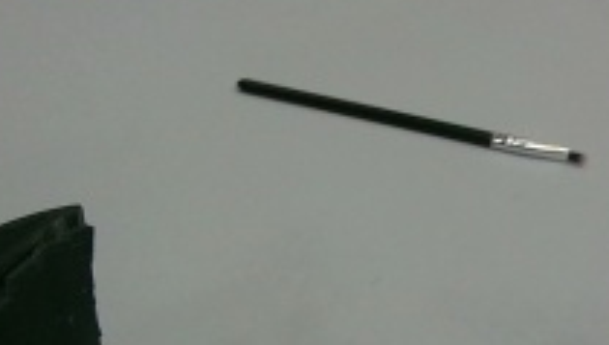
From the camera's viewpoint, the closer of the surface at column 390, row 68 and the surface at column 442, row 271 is the surface at column 442, row 271.
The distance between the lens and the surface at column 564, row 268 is 20.5 cm.
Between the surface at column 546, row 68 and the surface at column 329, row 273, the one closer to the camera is the surface at column 329, row 273.
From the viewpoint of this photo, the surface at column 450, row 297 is 19.8 cm away.
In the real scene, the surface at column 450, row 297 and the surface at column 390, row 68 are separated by 13.5 cm, point to point.
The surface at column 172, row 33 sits 33.1 cm from the camera.
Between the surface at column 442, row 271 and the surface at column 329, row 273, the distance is 3.8 cm.
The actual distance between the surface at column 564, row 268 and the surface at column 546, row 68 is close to 12.5 cm.
